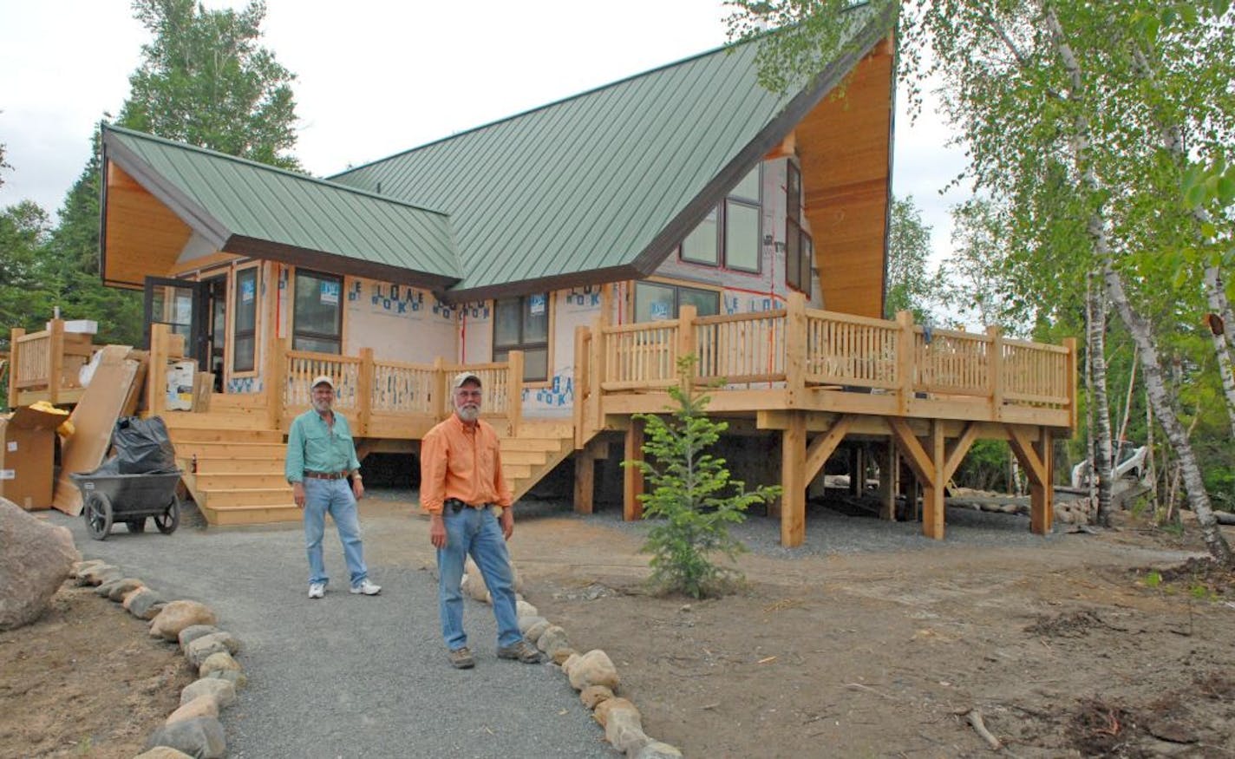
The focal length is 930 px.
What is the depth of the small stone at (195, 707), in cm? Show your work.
Opposite edges: (165, 719), (219, 711)
True span: about 25.4 cm
Span in the image = sqrt((219 - 165)^2 + (719 - 711)^2) = 55 px
Distance from the camera = focal length * true span / span in the image = 930 * 25.4 / 55 = 429.5 cm
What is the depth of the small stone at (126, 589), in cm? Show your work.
Opposite edges: (110, 600), (137, 579)
True span: about 24.5 cm
Span in the image = sqrt((137 - 110)^2 + (600 - 579)^2) = 34 px
Distance from the camera = focal length * true span / span in the image = 930 * 24.5 / 34 = 670.1 cm
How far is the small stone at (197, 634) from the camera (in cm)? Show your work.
Opposite edges: (179, 648), (215, 626)
True span: about 24.9 cm
Span in the image = sqrt((215 - 179)^2 + (648 - 626)^2) = 42 px
Distance from the camera = focal length * true span / span in the image = 930 * 24.9 / 42 = 551.4 cm
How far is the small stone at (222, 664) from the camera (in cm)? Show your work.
Opposite edges: (198, 669), (240, 664)
True span: about 22.8 cm
Span in the image = sqrt((240 - 198)^2 + (669 - 664)^2) = 42 px
Distance from the camera = focal length * true span / span in the image = 930 * 22.8 / 42 = 504.9 cm
